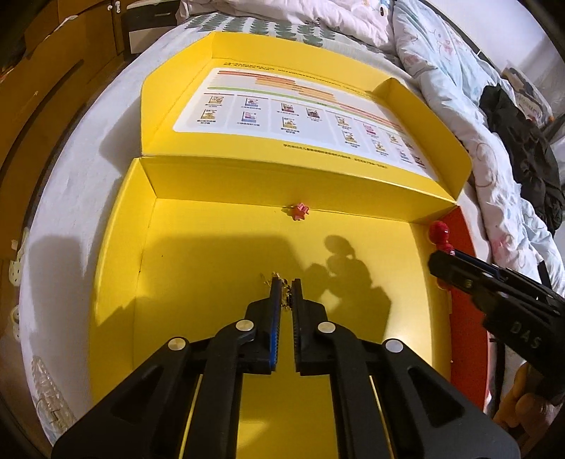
distance camera the box lid seen at 282,105
A) 5 in
B) 8 in
C) 11 in
B)
How far away does the open yellow box seen at 198,268 sit from the point where this was shot?
A) 2 in
B) 6 in
C) 4 in
D) 11 in
B)
Estimate how far from the lens pixel 336,125 is.
A) 8 in
B) 17 in
A)
I'm trying to tell which is farther from the camera, pixel 136,113 or pixel 295,388.
A) pixel 295,388
B) pixel 136,113
B)
Say the depth of the red-ball hairpin seen at 439,231.
A) 8 in
B) 4 in
C) 5 in
C)
How far is pixel 352,288 from me, looking through this camera?
A) 11 in
B) 19 in
C) 7 in
C)
How far does pixel 254,264 lie from the point of view of this shot?
A) 7 in
B) 11 in
A)
What distance is pixel 244,295 from the camera at?
A) 10 in
B) 6 in
C) 16 in
B)
